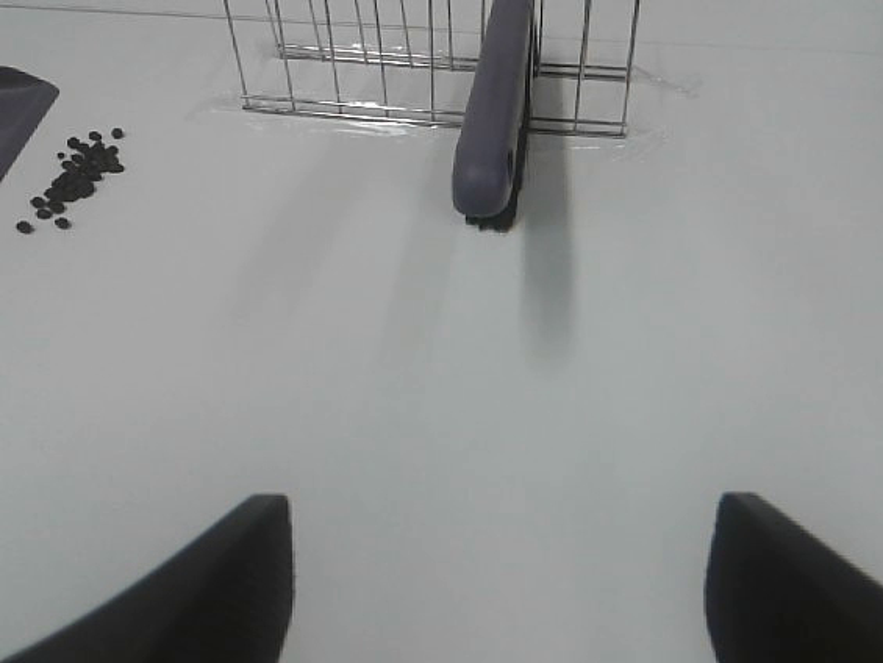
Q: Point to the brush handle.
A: (493, 141)
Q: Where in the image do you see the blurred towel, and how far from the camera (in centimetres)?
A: Blurred towel not visible.
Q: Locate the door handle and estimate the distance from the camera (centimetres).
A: Can't see any door handle.
